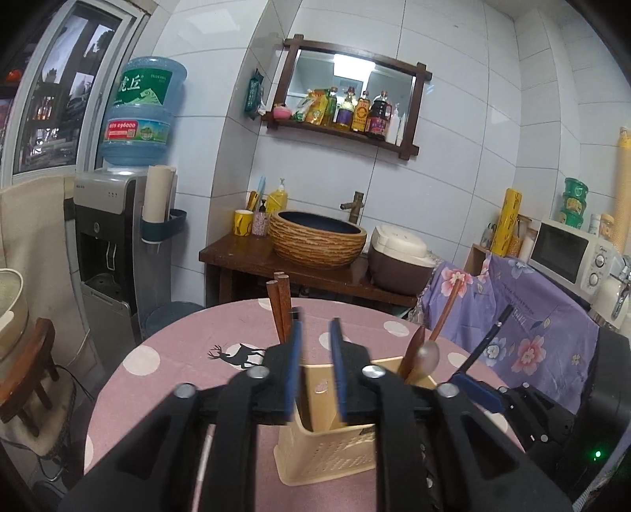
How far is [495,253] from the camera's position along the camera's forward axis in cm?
99.5

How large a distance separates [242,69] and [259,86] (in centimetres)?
12.5

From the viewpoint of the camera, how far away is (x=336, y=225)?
1.057m

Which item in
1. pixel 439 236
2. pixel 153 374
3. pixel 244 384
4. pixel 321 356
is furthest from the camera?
pixel 439 236

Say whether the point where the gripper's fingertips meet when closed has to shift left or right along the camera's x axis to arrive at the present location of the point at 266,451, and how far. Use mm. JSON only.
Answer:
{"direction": "left", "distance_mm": 62}

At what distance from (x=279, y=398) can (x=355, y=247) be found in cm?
81.4

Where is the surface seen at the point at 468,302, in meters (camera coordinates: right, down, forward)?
(0.559, 0.140, 0.758)

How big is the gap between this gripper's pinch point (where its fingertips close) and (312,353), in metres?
0.336

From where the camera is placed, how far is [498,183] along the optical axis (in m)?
1.063

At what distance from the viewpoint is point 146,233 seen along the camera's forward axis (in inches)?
23.57

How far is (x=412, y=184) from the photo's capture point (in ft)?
3.650

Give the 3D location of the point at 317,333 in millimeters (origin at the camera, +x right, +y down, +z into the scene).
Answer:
(3, 147, 500)

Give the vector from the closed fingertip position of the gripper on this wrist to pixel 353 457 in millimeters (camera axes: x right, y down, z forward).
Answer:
(36, 154, 50)

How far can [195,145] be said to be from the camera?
2.343 feet

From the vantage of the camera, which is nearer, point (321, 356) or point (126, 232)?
point (321, 356)

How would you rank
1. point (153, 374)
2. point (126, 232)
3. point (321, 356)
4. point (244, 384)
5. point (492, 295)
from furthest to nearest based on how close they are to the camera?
point (492, 295) > point (126, 232) > point (321, 356) > point (153, 374) > point (244, 384)

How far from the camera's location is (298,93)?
0.992 m

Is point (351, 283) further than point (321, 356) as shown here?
Yes

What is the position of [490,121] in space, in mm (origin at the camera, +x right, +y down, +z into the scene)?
(1004, -828, 940)

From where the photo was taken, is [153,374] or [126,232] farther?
[126,232]

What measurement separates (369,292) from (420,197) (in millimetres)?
659

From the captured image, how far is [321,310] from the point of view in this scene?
1.962 feet

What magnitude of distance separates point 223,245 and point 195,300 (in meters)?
0.274

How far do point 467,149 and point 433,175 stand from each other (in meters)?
0.279

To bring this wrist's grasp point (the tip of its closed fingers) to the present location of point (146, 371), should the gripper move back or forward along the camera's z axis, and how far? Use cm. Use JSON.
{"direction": "forward", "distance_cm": 15.2}

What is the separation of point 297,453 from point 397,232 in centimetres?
80.1

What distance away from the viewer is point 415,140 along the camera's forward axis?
1.033 metres
